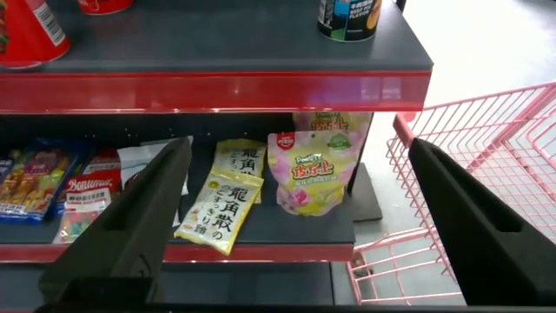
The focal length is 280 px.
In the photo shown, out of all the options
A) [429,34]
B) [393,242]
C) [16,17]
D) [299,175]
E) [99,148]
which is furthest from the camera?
[429,34]

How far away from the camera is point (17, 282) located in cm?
91.7

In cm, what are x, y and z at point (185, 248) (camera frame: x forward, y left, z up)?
(58.7, 18.7, -18.1)

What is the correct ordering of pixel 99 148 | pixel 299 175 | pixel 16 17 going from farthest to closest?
pixel 99 148 > pixel 299 175 > pixel 16 17

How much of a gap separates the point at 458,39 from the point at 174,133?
7.852ft

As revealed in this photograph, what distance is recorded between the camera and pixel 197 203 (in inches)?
24.53

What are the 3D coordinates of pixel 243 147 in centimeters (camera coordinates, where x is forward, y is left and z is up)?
(73.3, 8.5, 3.1)

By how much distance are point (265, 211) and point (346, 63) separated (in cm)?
42.7

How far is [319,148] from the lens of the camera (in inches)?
20.80

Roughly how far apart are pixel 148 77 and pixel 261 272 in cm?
78.8

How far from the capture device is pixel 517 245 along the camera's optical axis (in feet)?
0.25

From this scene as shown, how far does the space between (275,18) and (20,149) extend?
2.726 ft

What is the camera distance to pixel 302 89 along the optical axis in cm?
27.5

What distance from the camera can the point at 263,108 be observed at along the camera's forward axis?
28.3 cm

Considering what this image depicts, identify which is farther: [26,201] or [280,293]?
[280,293]

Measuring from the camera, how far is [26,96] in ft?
0.94

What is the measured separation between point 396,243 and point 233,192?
0.69 metres

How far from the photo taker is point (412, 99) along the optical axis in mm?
277

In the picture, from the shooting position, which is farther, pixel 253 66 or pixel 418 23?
pixel 418 23

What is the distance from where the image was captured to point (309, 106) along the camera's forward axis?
0.28 m

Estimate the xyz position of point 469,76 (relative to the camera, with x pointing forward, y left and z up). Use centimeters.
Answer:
(190.7, -129.0, 56.3)

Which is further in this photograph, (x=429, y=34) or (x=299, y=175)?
(x=429, y=34)

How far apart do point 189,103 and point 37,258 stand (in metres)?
0.59
